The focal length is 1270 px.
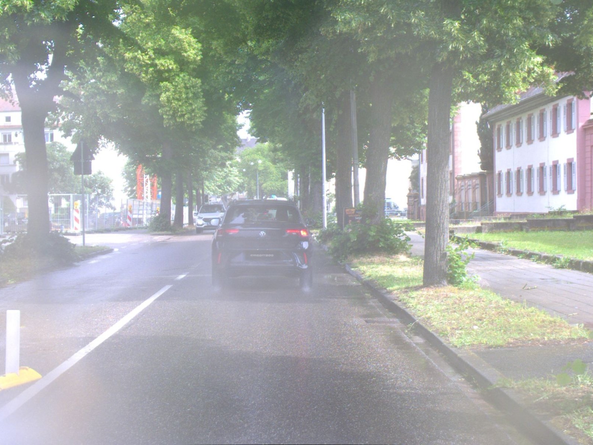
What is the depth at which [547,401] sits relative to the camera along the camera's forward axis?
29.2 ft

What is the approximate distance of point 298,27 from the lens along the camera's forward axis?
140 ft

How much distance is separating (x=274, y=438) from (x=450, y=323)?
634 centimetres

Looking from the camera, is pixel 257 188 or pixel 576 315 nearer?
pixel 576 315

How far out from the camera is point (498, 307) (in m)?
15.7

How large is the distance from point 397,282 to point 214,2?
1721 cm

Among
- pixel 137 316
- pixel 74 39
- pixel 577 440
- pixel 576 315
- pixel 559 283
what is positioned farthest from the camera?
pixel 74 39

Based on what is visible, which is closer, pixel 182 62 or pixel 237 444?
pixel 237 444

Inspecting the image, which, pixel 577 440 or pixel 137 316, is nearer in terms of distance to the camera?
pixel 577 440

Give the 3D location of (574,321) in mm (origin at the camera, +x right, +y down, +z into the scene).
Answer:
(2999, 1063, 13729)

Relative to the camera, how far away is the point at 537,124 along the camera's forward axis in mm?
73162

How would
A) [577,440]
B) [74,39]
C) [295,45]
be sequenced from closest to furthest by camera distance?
1. [577,440]
2. [74,39]
3. [295,45]

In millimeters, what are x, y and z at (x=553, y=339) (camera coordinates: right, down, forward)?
(2495, 1125, 12337)

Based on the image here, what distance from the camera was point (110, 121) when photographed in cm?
6901

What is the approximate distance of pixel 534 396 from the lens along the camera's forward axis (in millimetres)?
9241

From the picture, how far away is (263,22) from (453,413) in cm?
3056

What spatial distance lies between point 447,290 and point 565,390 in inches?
365

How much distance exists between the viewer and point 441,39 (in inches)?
746

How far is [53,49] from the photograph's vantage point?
107 feet

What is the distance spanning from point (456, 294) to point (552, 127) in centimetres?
5352

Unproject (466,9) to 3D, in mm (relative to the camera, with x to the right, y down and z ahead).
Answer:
(2576, -3209, 19284)

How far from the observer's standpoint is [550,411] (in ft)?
27.9

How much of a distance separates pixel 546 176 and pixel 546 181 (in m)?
0.25
